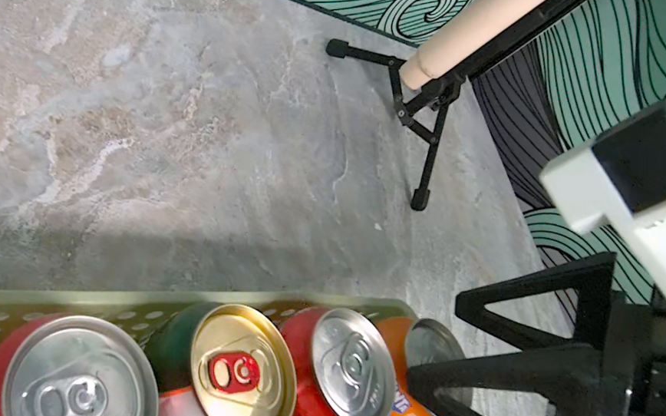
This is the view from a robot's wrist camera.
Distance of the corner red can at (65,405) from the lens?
5.7 inches.

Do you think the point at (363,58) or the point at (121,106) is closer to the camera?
The point at (121,106).

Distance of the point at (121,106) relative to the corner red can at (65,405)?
10.5 inches.

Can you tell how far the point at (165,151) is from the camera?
14.9 inches.

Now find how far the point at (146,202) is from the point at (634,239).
10.4 inches.

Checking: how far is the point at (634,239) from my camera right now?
10.3 inches.

